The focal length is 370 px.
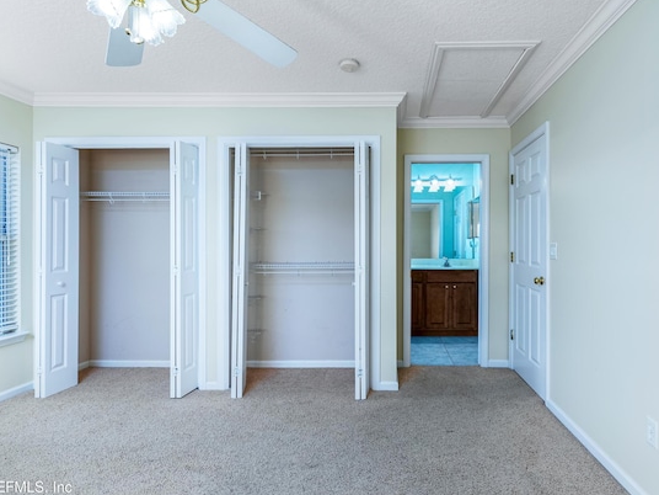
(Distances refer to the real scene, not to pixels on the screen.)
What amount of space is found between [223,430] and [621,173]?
2.67 meters

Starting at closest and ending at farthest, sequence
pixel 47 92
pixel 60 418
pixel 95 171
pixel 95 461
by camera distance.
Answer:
pixel 95 461, pixel 60 418, pixel 47 92, pixel 95 171

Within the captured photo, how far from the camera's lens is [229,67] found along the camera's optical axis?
8.35ft

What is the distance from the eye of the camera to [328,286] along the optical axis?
139 inches

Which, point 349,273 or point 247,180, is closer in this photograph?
point 247,180

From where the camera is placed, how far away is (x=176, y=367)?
2851mm

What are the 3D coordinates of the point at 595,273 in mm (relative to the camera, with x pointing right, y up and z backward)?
(1491, -148, -2096)

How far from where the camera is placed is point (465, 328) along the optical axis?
470 cm

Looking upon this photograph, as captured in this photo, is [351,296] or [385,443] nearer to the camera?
[385,443]

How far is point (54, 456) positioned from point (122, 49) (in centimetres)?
216

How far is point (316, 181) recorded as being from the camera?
11.5ft

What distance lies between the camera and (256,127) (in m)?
3.06

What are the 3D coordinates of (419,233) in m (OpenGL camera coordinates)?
(1.32, 0.21, -5.45)

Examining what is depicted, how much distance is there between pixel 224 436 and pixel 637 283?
7.77 feet

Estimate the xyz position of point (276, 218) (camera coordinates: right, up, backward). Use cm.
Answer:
(-50, 27, -351)

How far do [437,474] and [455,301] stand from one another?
2995 millimetres

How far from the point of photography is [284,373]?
3383 millimetres

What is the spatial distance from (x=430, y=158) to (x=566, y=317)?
1821 millimetres

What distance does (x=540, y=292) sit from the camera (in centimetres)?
288

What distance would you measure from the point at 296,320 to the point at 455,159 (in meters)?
2.16

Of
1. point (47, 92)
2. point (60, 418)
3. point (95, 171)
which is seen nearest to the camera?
point (60, 418)

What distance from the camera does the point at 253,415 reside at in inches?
101

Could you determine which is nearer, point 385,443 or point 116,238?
point 385,443
